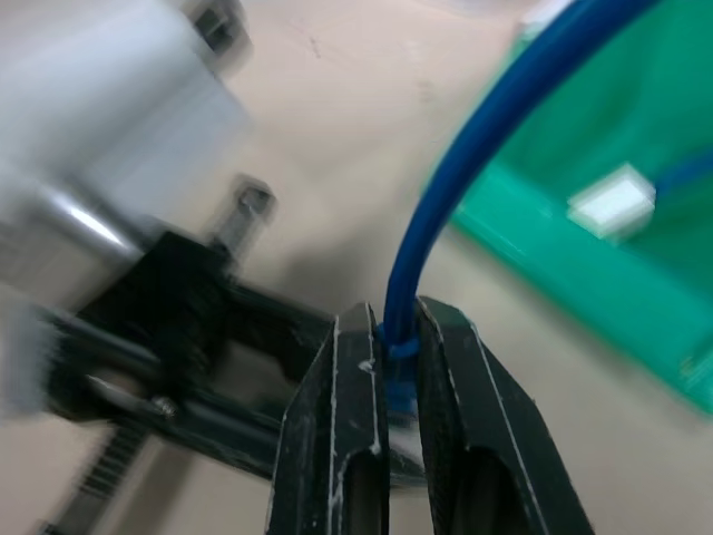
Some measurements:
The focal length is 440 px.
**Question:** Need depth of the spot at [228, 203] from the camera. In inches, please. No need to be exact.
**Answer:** approximately 7 inches

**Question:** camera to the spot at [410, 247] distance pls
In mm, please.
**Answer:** approximately 71 millimetres

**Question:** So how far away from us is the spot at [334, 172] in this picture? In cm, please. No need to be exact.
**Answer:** approximately 19 centimetres

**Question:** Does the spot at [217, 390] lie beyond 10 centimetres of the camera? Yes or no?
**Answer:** yes

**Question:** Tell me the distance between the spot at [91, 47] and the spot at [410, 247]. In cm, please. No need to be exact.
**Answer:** approximately 6 centimetres

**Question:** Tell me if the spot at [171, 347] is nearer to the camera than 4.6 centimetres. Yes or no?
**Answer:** no

